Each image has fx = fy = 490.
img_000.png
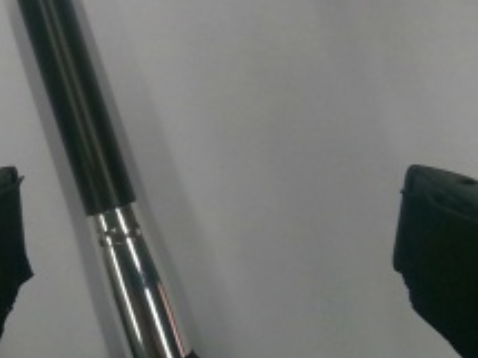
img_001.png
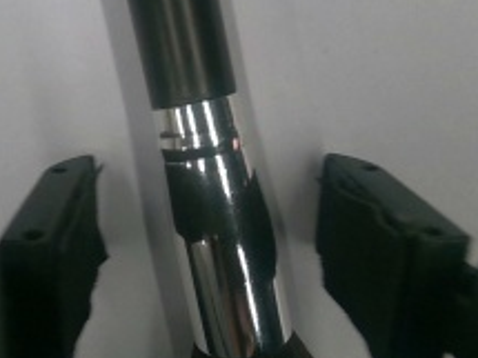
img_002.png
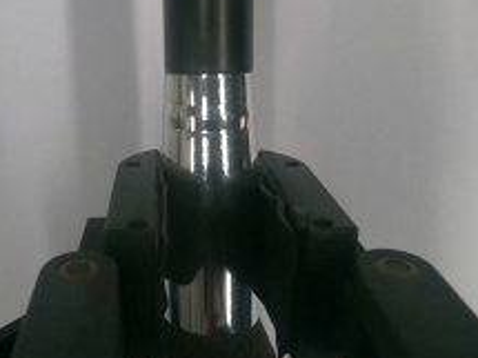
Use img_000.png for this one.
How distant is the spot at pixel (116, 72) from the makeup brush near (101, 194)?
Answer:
~4.5 cm.
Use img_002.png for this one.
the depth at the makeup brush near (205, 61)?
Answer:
~8.2 cm.
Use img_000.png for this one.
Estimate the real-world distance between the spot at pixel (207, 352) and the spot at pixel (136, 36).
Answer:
~11.3 cm.
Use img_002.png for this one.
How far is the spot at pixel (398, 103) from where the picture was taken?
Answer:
~15.7 cm.
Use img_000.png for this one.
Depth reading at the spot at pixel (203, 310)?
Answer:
~17.1 cm.
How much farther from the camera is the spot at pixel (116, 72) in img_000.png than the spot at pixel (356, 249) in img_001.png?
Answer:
8.1 cm.
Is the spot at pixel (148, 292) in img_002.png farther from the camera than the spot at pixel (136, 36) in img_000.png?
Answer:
No.
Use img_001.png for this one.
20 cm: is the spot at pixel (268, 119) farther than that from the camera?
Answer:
No.
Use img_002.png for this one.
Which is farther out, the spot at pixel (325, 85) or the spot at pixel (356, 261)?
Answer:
The spot at pixel (325, 85).
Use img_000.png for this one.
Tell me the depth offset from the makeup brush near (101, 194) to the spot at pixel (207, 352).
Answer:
~2.9 cm.
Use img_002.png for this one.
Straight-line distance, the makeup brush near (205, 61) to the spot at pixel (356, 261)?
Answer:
~4.0 cm.
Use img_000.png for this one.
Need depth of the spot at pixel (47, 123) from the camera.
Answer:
~15.5 cm.
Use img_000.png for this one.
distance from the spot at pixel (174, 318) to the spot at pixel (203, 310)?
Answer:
~1.9 cm.
